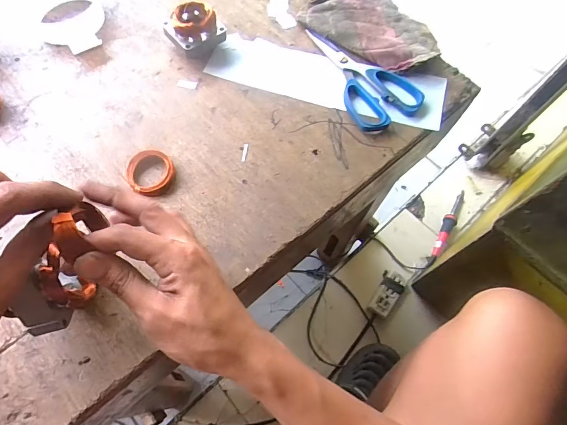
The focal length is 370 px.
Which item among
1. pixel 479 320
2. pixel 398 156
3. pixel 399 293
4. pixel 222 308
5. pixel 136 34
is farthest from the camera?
pixel 399 293

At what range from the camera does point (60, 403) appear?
295 mm

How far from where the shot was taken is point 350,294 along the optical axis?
34.18 inches

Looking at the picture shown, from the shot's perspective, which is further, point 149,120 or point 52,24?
point 52,24

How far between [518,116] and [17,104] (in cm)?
101.6

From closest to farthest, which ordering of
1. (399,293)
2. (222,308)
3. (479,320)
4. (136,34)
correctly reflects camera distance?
(222,308) < (479,320) < (136,34) < (399,293)

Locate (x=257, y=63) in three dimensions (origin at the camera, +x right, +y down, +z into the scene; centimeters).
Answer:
(-3.4, -19.0, 47.1)

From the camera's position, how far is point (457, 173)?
1.07 m

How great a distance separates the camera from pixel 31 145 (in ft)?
1.31

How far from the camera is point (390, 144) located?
0.44m

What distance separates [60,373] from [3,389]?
4.7cm

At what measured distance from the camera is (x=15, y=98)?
424mm

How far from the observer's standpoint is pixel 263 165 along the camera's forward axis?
1.358 feet

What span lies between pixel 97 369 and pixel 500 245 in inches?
23.85

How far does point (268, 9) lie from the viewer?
524mm

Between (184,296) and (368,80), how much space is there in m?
0.36

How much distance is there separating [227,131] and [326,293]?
1.784ft

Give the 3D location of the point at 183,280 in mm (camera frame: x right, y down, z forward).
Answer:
(-66, 45, 240)

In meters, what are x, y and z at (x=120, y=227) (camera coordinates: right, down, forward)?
(-0.108, 0.010, 0.239)

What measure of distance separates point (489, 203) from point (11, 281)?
108.0 centimetres

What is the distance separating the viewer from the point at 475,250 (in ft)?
2.23

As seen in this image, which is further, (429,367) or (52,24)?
(52,24)

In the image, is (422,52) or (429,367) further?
(422,52)
